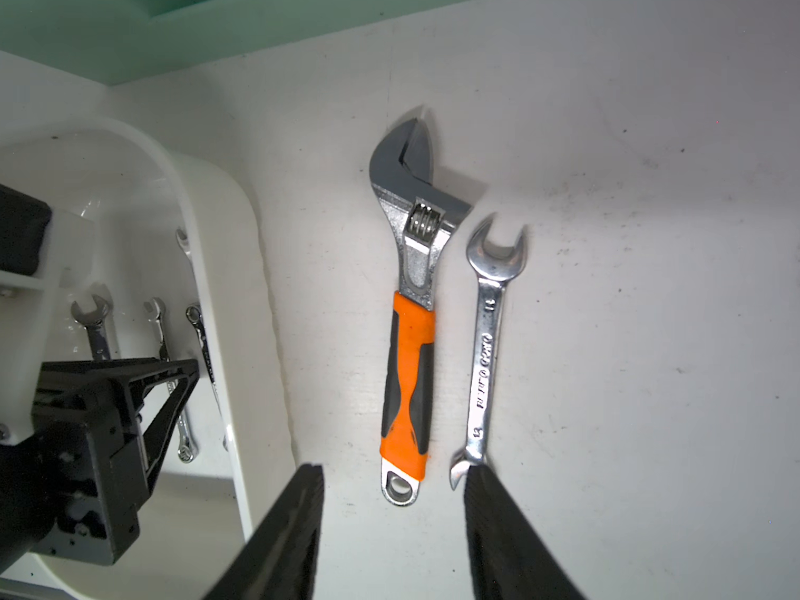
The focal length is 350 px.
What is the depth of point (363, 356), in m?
0.210
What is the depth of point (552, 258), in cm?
17.7
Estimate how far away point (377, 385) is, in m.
0.211
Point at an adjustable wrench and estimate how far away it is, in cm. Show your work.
Pixel: (424, 214)
Edge pixels: (416, 119), (428, 441)
Size in the image = sqrt((428 - 416)^2 + (441 - 119)^2) = 322 px
Physical size: about 15.9 cm
Distance = focal length * physical size / size in the image = 350 * 15.9 / 322 = 17.3 cm
